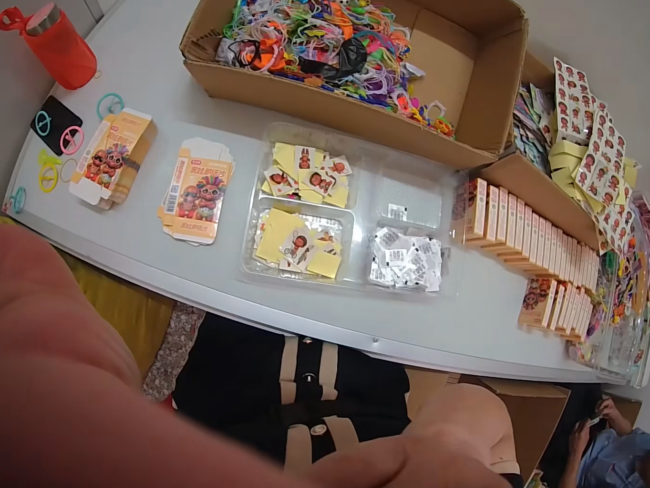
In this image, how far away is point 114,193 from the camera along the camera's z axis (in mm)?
327

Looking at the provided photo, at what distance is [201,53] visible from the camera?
30.0cm

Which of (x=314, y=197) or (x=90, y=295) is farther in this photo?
(x=90, y=295)

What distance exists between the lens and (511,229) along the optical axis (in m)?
0.411

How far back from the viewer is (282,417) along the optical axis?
0.275 m

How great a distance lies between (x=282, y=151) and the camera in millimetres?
399

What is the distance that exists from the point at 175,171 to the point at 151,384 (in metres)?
0.989

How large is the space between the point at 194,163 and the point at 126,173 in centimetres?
10.4

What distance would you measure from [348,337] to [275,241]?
0.174 metres

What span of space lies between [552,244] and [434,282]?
270 millimetres

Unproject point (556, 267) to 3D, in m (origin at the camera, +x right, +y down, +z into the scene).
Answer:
(0.445, 0.040, 0.432)

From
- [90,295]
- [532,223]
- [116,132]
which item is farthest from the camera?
[90,295]

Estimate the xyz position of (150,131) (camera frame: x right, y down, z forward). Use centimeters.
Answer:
(-26.0, -17.0, 35.7)

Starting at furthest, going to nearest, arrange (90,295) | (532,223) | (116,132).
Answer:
(90,295) → (532,223) → (116,132)

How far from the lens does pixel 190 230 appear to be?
37.3 cm

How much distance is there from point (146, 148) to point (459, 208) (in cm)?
50.0

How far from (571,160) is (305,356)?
1.856ft

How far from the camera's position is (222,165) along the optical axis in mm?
391

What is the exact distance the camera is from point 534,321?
1.429ft

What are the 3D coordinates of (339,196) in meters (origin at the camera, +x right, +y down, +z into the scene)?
(0.021, -0.069, 0.417)

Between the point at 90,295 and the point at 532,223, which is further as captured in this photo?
the point at 90,295

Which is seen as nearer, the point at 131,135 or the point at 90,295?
the point at 131,135

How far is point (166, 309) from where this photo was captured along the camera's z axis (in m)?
0.898
